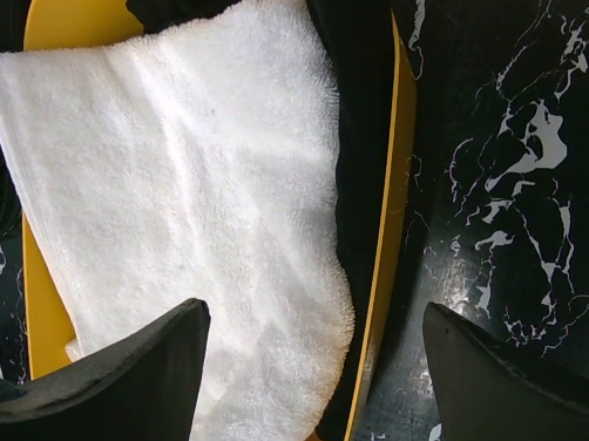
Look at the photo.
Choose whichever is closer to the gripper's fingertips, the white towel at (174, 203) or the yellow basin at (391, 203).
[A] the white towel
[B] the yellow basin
B

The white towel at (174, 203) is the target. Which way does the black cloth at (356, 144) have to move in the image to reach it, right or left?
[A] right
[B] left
B

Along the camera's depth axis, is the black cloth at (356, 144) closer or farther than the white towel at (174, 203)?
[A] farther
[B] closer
B

